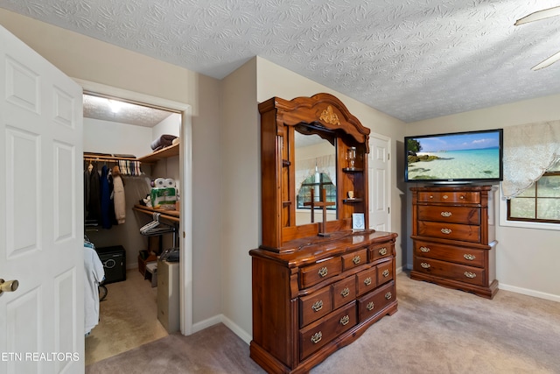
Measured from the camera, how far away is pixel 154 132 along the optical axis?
4328 mm

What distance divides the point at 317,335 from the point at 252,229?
0.94m

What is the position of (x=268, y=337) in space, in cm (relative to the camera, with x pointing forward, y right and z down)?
(185, -9, 112)

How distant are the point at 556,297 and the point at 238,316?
145 inches

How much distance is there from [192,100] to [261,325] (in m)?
2.03

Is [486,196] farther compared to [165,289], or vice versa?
[486,196]

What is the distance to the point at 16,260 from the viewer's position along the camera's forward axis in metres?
1.18

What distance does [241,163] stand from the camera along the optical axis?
2225 mm

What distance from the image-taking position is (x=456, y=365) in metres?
1.83

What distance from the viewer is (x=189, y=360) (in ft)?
6.25

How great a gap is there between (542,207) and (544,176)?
0.38 metres

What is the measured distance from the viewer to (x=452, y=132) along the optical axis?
11.7ft

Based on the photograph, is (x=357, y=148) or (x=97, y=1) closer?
(x=97, y=1)

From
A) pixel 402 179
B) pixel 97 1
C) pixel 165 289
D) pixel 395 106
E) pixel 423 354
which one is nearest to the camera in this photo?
pixel 97 1

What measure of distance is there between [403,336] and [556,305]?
2.11 meters

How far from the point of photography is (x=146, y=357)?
6.37 feet

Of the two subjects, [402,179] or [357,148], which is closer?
[357,148]

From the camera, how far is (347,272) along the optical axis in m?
2.09

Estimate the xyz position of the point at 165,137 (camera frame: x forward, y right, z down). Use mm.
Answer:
(3359, -1548, -676)

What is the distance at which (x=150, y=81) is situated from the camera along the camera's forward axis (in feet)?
6.78

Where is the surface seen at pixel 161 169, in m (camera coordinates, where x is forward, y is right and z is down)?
(4.31, -2.06, -0.30)

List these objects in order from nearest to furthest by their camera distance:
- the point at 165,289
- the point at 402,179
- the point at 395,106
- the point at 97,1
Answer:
the point at 97,1, the point at 165,289, the point at 395,106, the point at 402,179

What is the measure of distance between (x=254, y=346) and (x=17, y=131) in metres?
1.99
